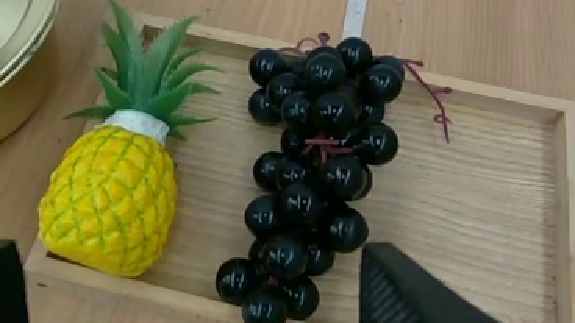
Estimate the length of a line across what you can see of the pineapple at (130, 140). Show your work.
True span ≈ 12.1 cm
Endpoints: (89, 264), (167, 30)
Span in the image = √((167 − 89)² + (264 − 30)²) = 247 px
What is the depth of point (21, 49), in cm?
28.8
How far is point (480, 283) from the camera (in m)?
0.301
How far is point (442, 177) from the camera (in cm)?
33.0
